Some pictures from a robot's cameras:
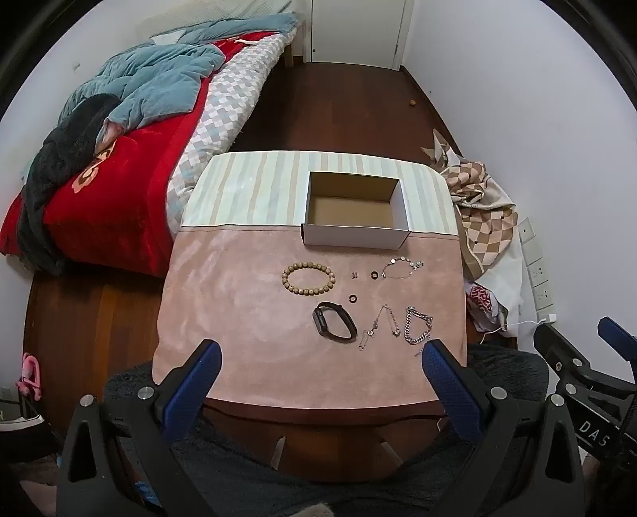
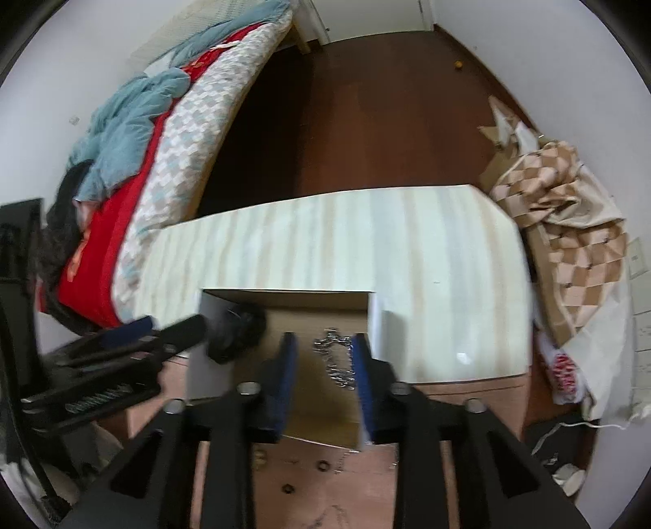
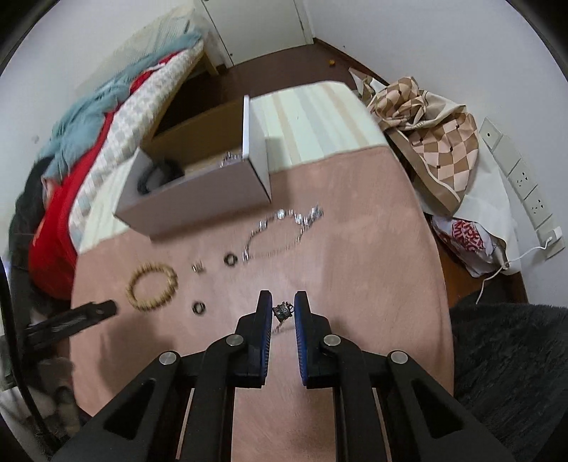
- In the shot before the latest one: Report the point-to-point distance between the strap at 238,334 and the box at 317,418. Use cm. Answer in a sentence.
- The distance from the strap at 238,334 to the box at 317,418 is 11.9 cm.
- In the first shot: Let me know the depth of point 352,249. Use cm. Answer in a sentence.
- Looking through the camera, point 352,249 is about 44.5 cm away.
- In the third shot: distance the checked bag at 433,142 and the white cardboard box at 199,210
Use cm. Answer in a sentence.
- Between the checked bag at 433,142 and the white cardboard box at 199,210, the distance is 65.9 cm.
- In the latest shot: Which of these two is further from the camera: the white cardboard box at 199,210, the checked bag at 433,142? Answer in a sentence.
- Of the white cardboard box at 199,210 and the checked bag at 433,142, the camera is farther from the checked bag.
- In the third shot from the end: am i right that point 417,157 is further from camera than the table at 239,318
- yes
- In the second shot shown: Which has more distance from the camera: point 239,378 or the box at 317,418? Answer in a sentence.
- Of the box at 317,418 and point 239,378, the one with the larger depth is point 239,378.
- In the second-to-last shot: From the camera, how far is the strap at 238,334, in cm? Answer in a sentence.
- The distance between the lens and the strap at 238,334 is 24.6 cm.
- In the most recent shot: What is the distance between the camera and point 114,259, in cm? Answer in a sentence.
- Point 114,259 has a depth from the camera of 26.9 cm.
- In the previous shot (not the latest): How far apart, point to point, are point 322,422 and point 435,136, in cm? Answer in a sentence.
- A straight line from point 322,422 to point 435,136 would be 99.8 cm long.
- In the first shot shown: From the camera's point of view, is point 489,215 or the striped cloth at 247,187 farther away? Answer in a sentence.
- Comparing point 489,215 and the striped cloth at 247,187, the more distant object is point 489,215.
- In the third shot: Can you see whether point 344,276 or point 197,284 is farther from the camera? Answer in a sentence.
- Of point 344,276 and point 197,284, the one farther from the camera is point 197,284.
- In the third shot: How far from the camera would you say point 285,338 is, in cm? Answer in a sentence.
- Point 285,338 lies at roughly 17.1 cm from the camera.
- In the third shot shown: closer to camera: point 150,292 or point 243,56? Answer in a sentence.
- Comparing how far point 150,292 and point 243,56 are from the camera, the nearer is point 150,292.
